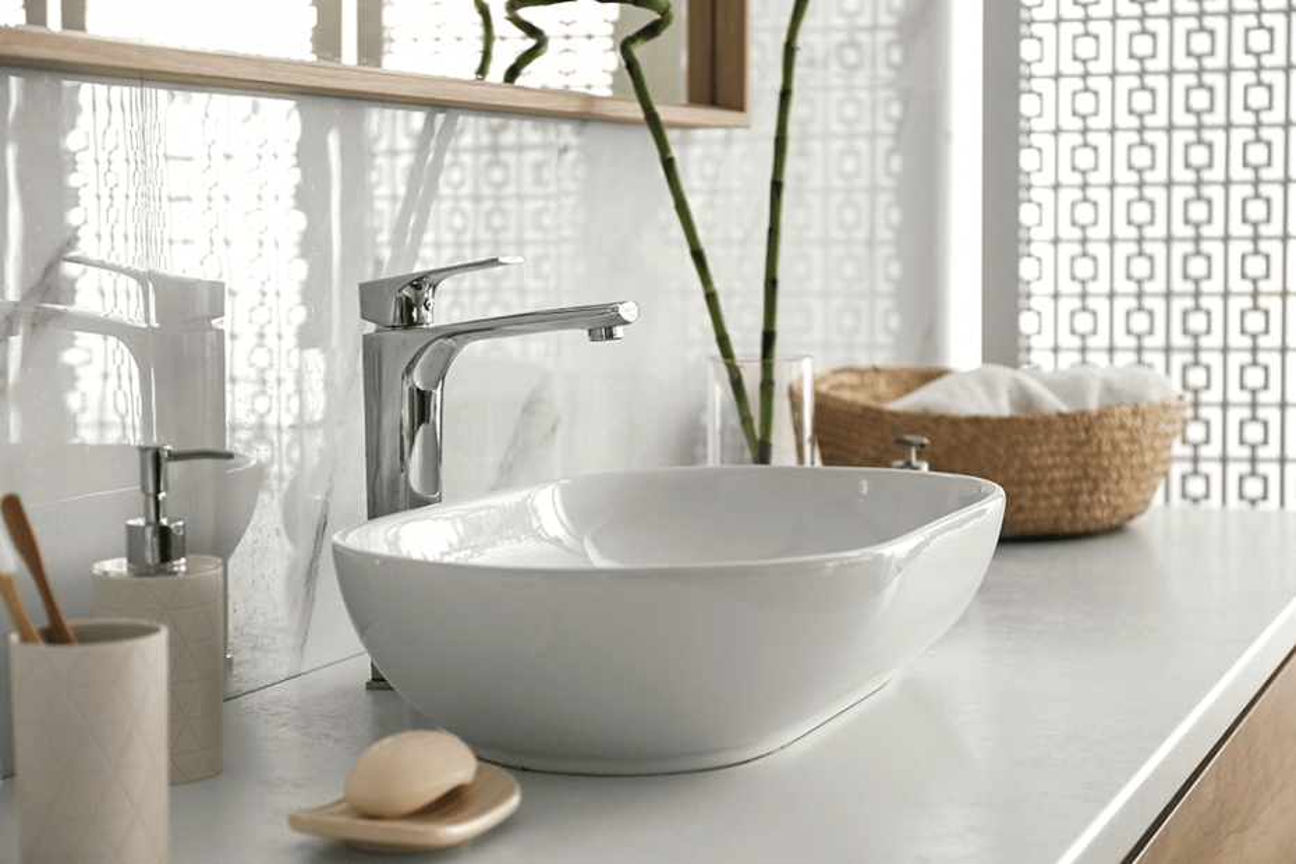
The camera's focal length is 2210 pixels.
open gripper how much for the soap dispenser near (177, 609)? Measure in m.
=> ~0.07 m.
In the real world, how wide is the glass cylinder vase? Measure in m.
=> ~0.09 m.
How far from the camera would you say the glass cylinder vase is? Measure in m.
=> ~1.83 m.
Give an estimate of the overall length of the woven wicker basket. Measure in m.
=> ~0.30 m.
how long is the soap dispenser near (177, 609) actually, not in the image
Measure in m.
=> ~0.19 m.
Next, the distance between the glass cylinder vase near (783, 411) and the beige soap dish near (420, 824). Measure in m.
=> ~0.74 m.
